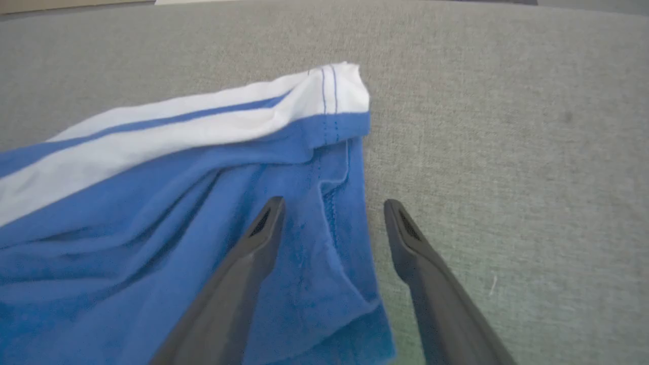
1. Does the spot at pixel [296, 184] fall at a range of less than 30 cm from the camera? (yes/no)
yes
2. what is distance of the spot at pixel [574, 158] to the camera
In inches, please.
approximately 4.3 in
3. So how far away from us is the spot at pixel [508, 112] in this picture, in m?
approximately 0.122 m
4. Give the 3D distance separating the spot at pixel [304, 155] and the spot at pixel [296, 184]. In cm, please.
approximately 1.3 cm
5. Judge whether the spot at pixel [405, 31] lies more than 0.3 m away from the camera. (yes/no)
no
